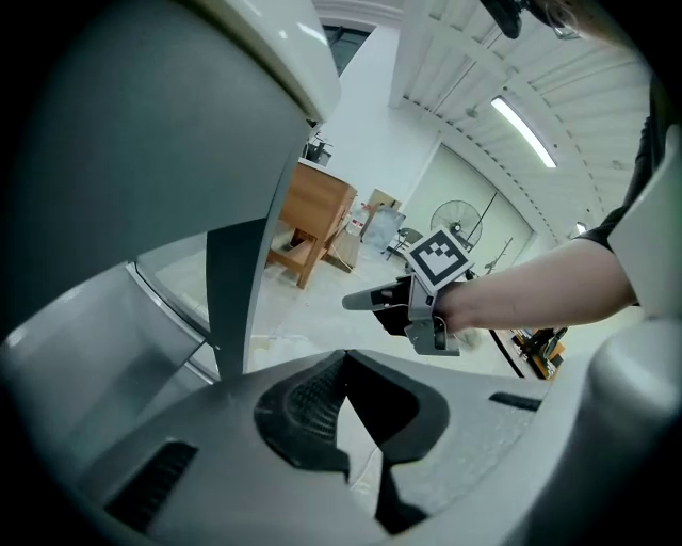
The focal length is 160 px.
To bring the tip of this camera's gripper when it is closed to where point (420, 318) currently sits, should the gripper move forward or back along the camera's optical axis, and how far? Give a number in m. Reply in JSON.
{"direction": "forward", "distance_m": 0.073}

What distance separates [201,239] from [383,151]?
10.867 feet

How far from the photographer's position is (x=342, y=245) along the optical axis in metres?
1.981

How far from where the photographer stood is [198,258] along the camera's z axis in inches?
22.52

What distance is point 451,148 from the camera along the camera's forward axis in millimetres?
2408

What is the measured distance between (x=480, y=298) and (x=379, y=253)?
279.2 centimetres

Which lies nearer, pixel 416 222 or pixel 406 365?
pixel 406 365

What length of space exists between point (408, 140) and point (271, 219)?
3691 mm

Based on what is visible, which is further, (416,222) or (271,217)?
(416,222)

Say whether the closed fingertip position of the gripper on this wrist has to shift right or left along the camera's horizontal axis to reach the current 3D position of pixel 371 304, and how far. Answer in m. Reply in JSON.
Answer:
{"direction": "right", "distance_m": 0.033}

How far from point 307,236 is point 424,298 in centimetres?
149.9

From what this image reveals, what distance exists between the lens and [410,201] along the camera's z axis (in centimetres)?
301.5

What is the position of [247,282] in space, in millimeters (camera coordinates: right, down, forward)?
(-90, 11, 140)

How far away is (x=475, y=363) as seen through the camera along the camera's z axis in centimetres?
131.6

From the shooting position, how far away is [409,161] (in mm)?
2670

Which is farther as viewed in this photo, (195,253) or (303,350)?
(303,350)

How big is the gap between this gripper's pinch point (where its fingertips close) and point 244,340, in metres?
0.164

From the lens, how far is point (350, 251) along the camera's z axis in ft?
6.437

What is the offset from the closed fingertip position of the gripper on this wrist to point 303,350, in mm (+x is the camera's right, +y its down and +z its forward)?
(-191, 316, 580)

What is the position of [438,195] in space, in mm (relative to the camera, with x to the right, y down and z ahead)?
(1980, -1554, 2875)

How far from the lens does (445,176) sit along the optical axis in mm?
2691

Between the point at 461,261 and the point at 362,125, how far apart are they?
3.643 metres

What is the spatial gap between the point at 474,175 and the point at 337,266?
11.813 feet

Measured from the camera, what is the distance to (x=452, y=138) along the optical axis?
2.297 metres

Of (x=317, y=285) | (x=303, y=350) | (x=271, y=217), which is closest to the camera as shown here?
(x=271, y=217)

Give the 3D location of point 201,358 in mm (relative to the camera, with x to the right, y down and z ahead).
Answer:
(-559, 351, 471)

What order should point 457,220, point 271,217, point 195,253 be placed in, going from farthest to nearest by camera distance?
point 457,220 → point 195,253 → point 271,217
